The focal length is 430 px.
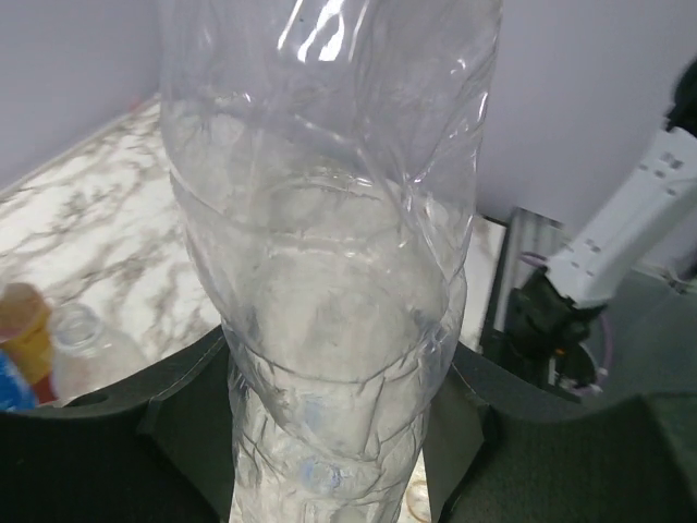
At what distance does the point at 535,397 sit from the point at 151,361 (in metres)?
0.503

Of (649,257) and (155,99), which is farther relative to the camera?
(155,99)

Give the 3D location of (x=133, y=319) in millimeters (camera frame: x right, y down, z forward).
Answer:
(-271, 65, 525)

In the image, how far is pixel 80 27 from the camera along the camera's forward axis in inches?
25.63

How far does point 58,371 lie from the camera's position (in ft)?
1.017

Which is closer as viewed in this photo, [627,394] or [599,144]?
[627,394]

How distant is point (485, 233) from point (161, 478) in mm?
735

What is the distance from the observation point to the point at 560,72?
0.617 meters

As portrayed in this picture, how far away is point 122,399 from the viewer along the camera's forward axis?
74 mm

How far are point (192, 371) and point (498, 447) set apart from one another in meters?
0.064

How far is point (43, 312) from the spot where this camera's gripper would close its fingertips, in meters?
0.344

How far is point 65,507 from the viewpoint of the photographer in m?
0.055

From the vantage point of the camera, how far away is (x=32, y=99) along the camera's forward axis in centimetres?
62.6

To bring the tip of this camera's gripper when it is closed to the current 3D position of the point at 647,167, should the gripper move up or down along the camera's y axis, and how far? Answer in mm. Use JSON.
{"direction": "up", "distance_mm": 108}

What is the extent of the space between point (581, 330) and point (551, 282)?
0.212ft

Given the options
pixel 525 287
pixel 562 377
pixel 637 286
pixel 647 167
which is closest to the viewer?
pixel 647 167

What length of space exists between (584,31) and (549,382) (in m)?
0.477

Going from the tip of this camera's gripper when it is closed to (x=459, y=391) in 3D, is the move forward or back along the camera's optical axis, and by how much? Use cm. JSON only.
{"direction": "back", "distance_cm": 6.7}

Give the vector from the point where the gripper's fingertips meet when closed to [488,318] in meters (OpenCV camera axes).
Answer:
(0.207, 0.057, 0.478)

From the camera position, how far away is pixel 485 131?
2.364 ft

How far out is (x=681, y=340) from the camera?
0.664 meters

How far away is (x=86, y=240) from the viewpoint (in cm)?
59.1

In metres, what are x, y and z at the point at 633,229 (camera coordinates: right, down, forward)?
(0.264, -0.035, 0.397)

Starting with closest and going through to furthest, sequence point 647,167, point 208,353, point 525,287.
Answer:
point 208,353
point 647,167
point 525,287

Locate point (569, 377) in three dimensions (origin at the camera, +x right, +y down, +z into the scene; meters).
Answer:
(0.297, 0.152, 0.580)

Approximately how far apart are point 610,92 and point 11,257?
2.808 ft
